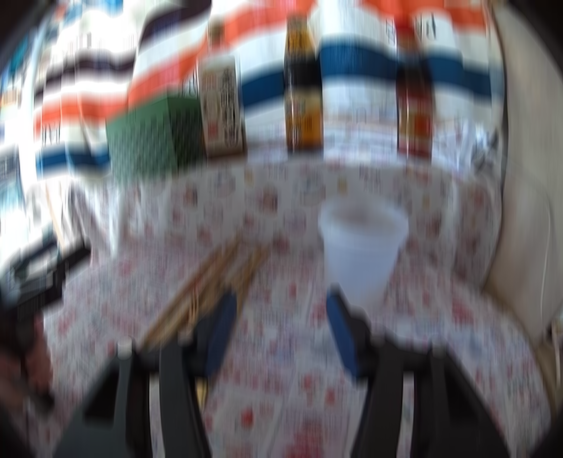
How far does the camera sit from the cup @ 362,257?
7.4 in
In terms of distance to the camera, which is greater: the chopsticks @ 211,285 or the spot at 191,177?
The spot at 191,177
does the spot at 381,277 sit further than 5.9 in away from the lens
Yes
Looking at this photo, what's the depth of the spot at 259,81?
11.5 in
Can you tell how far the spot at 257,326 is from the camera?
8.5 in
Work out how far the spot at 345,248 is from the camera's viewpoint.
7.5 in
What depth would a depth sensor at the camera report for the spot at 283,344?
7.6 in
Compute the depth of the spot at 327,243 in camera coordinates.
8.2 in
